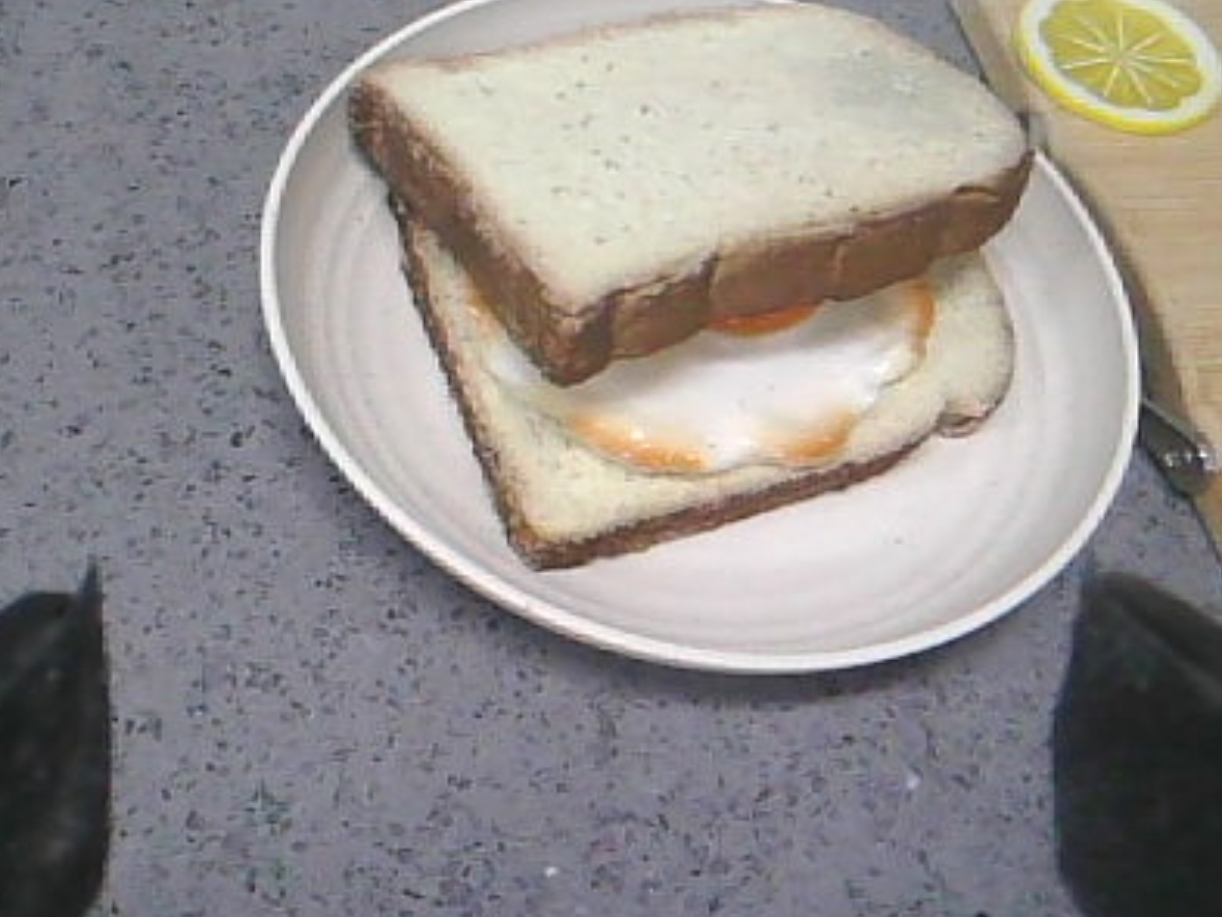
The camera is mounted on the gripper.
Toward the sandwich at (694, 231), how far does the bread at (632, 184) need to go in each camera direction: left/right, up/down, forward/back? (Unit: mm) 12 millimeters right, 11 millimeters down, 12 millimeters back
The lemon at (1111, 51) remains still. In the picture, must the sandwich travel down or up to get to it? up
Which horizontal direction in the frame leads the lemon to the sandwich? left
From this view, does the sandwich appear narrower than 290 millimeters? yes
